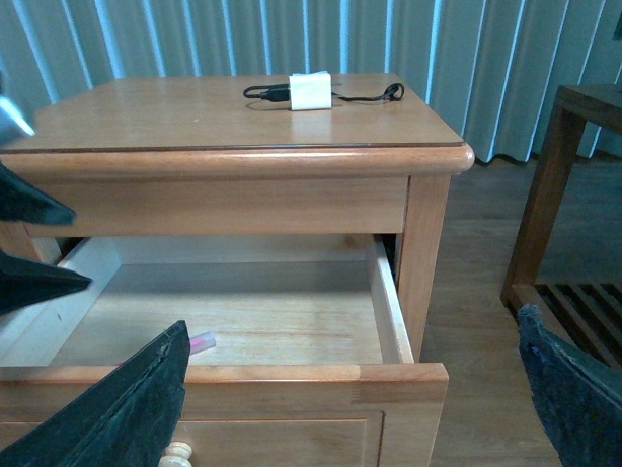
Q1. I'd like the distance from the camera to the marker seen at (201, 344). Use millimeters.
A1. roughly 407 millimeters

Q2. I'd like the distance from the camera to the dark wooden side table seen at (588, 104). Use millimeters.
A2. roughly 630 millimeters

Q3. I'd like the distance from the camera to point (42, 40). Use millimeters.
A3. roughly 1452 millimeters

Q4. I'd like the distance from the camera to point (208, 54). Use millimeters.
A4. roughly 1535 millimeters

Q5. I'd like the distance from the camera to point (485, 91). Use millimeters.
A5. roughly 1627 millimeters

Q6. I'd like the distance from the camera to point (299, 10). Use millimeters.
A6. roughly 1474 millimeters

